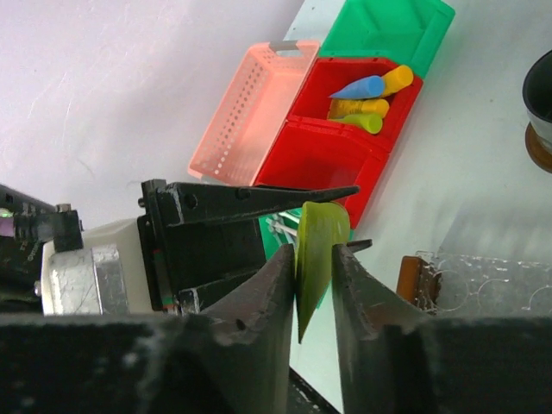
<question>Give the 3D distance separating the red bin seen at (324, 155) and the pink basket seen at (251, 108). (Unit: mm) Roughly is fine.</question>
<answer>approx 252mm</answer>
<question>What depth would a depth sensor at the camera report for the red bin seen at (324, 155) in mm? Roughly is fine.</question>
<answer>628mm.</answer>
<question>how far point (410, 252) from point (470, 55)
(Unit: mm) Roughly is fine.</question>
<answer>~302mm</answer>
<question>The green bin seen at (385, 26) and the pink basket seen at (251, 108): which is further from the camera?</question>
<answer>That's the pink basket.</answer>
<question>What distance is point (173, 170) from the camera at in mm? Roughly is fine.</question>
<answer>844mm.</answer>
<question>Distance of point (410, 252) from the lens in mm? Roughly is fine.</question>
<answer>About 471mm.</answer>
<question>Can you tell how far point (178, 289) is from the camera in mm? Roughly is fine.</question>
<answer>Maybe 191mm.</answer>
